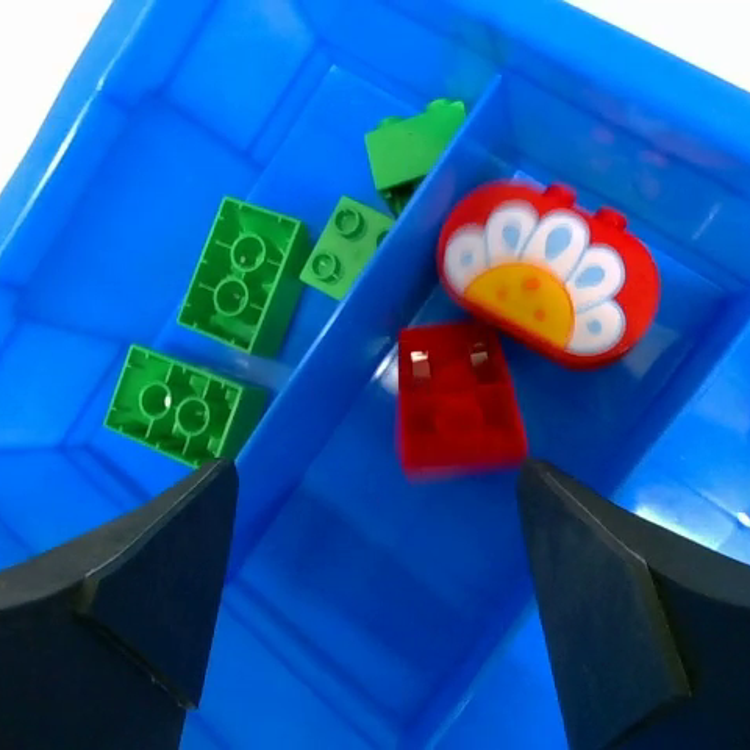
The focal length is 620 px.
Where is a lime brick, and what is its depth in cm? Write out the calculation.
Position in the image: (186, 413)
Edge pixels: (169, 456), (200, 369)
Apparent span = sqrt((200 - 169)^2 + (456 - 369)^2) = 92 px
Actual span: about 3.1 cm
Distance from the camera = focal length * actual span / apparent span = 620 * 3.1 / 92 = 20.9 cm
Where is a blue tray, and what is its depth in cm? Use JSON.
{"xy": [378, 625], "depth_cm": 20.7}
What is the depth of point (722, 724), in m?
0.064
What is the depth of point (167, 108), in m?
0.177
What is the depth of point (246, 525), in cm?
19.8
